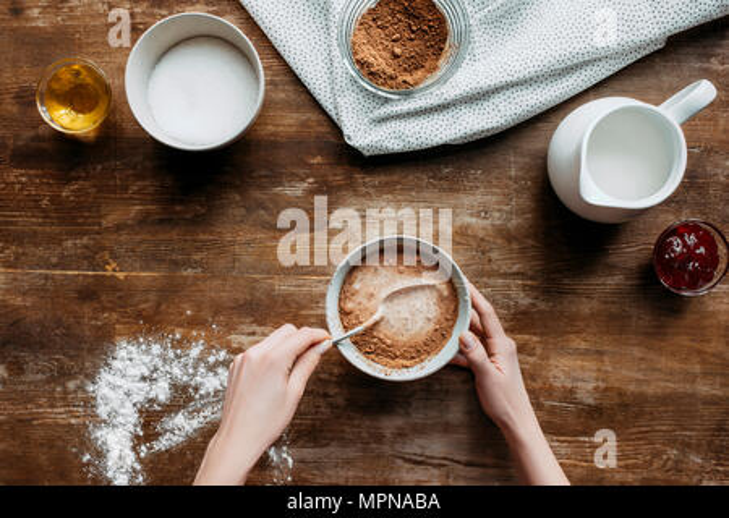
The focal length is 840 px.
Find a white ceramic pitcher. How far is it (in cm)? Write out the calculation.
Location: (622, 154)
Opposite edges: (558, 195), (715, 94)
Size in the image = sqrt((715 - 558)^2 + (195 - 94)^2) = 187 px
Actual size ≈ 17.1 cm
Distance from the camera = focal length * actual size / size in the image = 840 * 17.1 / 187 = 76.8 cm
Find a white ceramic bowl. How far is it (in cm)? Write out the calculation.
Location: (430, 361)
Opposite edges: (371, 242), (425, 376)
Size in the image = sqrt((425 - 371)^2 + (376 - 242)^2) = 144 px
Actual size ≈ 12.9 cm
Distance from the camera = focal length * actual size / size in the image = 840 * 12.9 / 144 = 75.2 cm
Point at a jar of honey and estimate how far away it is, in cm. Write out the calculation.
Location: (73, 96)
Opposite edges: (55, 62), (93, 128)
Size in the image = sqrt((93 - 55)^2 + (128 - 62)^2) = 76 px
Actual size ≈ 7.5 cm
Distance from the camera = focal length * actual size / size in the image = 840 * 7.5 / 76 = 82.9 cm
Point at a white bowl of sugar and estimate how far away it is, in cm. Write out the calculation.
Location: (195, 81)
Opposite edges: (136, 44), (255, 118)
Size in the image = sqrt((255 - 136)^2 + (118 - 44)^2) = 140 px
Actual size ≈ 13.4 cm
Distance from the camera = focal length * actual size / size in the image = 840 * 13.4 / 140 = 80.4 cm
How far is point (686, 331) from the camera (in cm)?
83.0
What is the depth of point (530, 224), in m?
0.83
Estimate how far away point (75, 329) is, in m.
0.84
